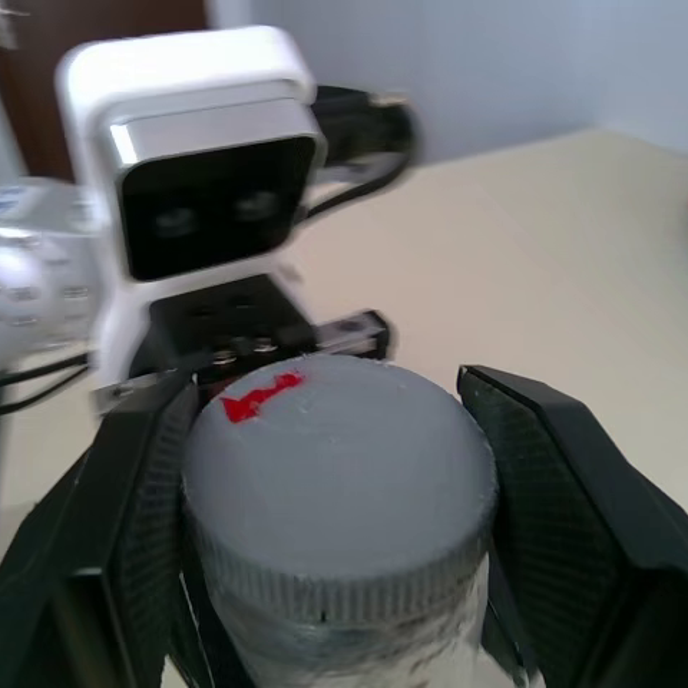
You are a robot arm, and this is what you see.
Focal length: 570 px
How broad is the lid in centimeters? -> 4.3
